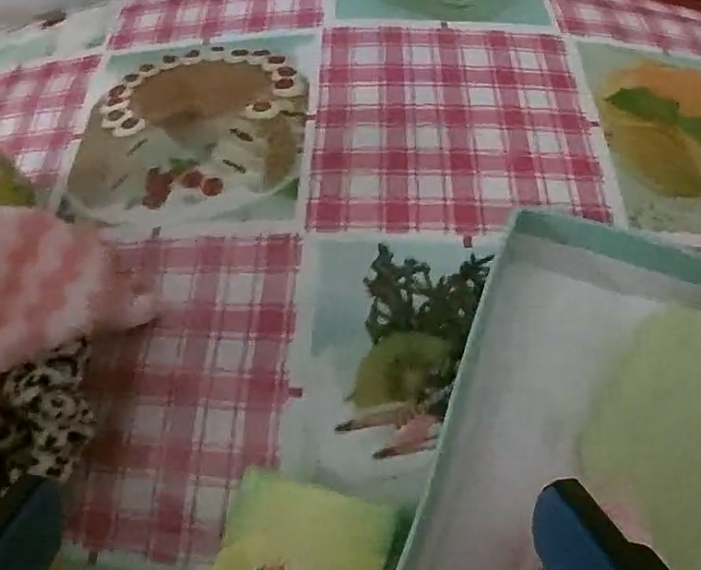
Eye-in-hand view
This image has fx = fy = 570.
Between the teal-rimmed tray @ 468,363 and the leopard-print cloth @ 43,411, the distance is 127 mm.
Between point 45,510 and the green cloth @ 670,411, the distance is 173 mm.
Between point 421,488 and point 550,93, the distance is 183 mm.
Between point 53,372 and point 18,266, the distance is 34 mm.
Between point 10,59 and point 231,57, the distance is 153 mm.
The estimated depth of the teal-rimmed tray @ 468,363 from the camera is 162 mm.
